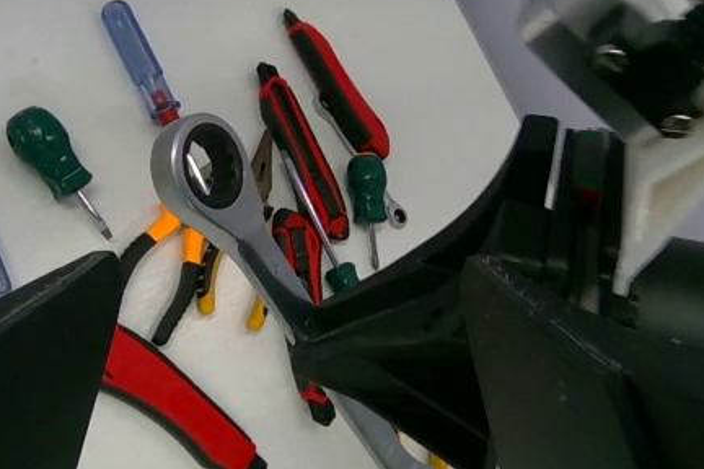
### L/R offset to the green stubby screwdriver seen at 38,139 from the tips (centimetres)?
Should be 16.6 centimetres left.

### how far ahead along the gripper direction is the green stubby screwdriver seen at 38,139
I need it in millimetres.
About 191 millimetres.

